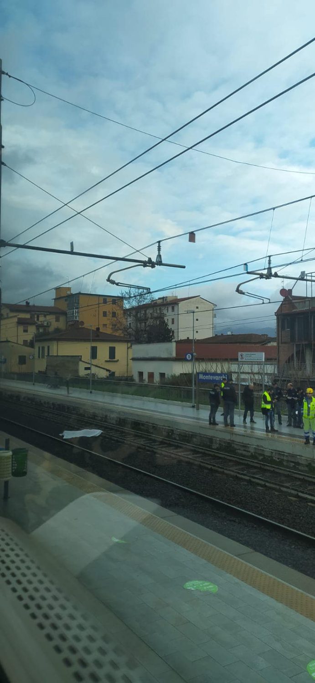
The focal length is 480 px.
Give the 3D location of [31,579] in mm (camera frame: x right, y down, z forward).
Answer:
(-1117, 2119, 4262)

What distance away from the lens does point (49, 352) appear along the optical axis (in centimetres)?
4903

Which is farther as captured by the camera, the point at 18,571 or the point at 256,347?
the point at 256,347

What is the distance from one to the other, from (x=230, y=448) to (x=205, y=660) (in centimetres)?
1117

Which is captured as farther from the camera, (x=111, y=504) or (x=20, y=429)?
(x=20, y=429)

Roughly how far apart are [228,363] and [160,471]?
45.9ft

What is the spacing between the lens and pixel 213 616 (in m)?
4.48

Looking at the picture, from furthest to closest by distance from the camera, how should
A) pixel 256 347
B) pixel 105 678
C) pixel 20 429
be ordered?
pixel 256 347, pixel 20 429, pixel 105 678

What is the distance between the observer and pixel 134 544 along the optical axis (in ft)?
20.9

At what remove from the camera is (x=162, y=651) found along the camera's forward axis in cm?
386

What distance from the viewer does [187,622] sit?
4359 mm

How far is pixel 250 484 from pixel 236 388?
12.2 meters

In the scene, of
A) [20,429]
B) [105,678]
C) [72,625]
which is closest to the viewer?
[105,678]

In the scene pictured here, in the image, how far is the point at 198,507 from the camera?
884cm

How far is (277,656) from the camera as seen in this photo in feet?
12.7

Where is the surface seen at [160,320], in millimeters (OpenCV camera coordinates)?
(337, -2556, 59125)

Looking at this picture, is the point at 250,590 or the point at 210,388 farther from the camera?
the point at 210,388

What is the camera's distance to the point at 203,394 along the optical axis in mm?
23031

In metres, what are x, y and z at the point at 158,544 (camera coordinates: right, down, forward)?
(0.01, 2.71, 6.39)

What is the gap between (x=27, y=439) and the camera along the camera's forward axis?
16625mm

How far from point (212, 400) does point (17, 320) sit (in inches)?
1686

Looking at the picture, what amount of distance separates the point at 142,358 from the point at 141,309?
58.8 feet

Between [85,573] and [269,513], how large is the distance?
422cm
